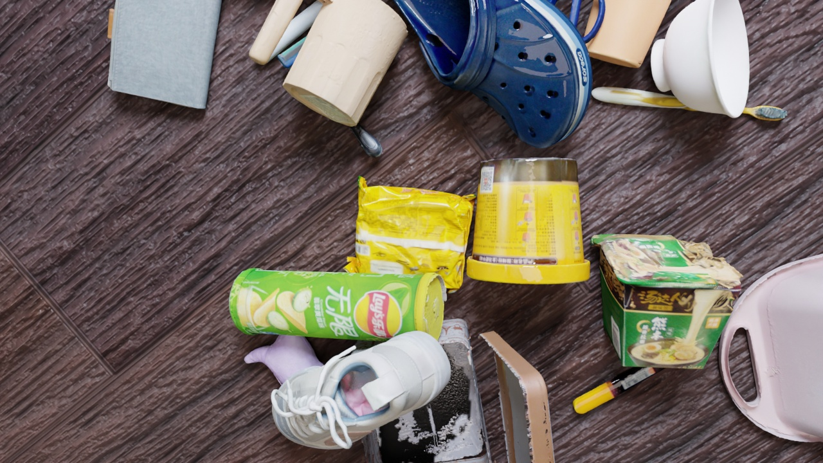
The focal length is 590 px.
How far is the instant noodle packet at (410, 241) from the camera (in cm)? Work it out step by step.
Edges: (355, 223), (468, 241)
Real span ≈ 12.0 cm
Span in the image = √((468 − 355)² + (241 − 223)²) = 114 px
Distance = focal length × real span / span in the image = 590 × 12.0 / 114 = 62.1 cm
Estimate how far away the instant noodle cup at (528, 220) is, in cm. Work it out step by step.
Edges: (528, 158), (528, 284)
Real span ≈ 12.3 cm
Span in the image = 284 − 158 = 126 px
Distance = focal length × real span / span in the image = 590 × 12.3 / 126 = 57.6 cm
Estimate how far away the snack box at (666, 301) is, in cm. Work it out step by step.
Edges: (601, 294), (740, 294)
Real span ≈ 13.8 cm
Span in the image = 740 − 601 = 139 px
Distance = focal length × real span / span in the image = 590 × 13.8 / 139 = 58.6 cm
